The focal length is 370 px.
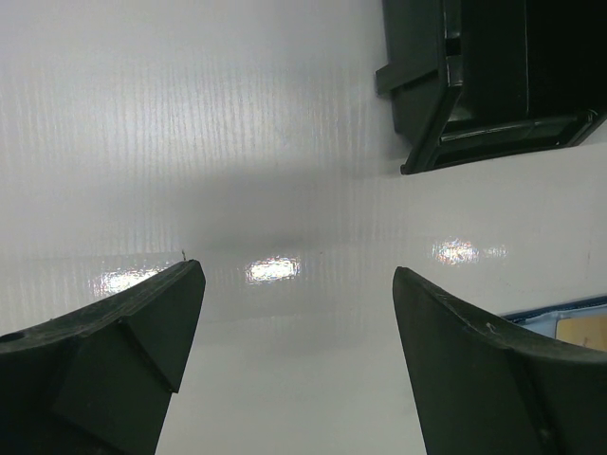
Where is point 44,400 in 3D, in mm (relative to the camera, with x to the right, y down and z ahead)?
(-44, 29, 62)

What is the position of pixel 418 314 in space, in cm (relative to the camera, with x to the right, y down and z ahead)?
(3.4, 2.6, 11.2)

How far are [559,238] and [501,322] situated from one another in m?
0.239

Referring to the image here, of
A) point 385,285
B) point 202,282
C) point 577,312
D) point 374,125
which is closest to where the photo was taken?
point 202,282

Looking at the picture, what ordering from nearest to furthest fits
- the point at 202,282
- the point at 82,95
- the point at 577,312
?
the point at 202,282 < the point at 82,95 < the point at 577,312

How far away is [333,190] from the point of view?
23.7 centimetres

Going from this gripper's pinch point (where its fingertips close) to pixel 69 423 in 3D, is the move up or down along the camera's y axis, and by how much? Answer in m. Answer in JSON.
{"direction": "down", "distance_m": 0.021}

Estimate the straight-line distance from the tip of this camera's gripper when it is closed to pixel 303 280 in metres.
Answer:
0.096

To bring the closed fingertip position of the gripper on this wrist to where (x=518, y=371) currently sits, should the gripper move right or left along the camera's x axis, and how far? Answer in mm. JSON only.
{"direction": "right", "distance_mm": 39}

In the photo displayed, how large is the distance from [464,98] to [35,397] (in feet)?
0.839

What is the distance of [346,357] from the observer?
0.260 m

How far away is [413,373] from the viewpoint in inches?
4.62

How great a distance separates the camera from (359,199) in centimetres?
24.1

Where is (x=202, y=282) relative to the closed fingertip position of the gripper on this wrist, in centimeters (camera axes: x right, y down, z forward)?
(-3.7, 0.6, 0.2)

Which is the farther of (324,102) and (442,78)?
(324,102)

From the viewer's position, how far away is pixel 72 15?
0.194 meters

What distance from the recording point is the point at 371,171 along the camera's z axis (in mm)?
239

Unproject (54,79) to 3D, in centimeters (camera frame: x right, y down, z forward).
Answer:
(-13.4, -8.0, 19.7)

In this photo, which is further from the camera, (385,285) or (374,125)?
(385,285)

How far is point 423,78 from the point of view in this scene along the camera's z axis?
18.1 centimetres

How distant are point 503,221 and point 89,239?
273 mm

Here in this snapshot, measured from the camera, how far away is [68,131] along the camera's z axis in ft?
0.666

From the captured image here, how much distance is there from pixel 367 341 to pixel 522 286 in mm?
127

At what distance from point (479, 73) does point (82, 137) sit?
0.243 m

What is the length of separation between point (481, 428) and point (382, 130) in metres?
0.194

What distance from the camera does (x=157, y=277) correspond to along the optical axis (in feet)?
0.403

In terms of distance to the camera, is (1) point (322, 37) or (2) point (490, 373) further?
(1) point (322, 37)
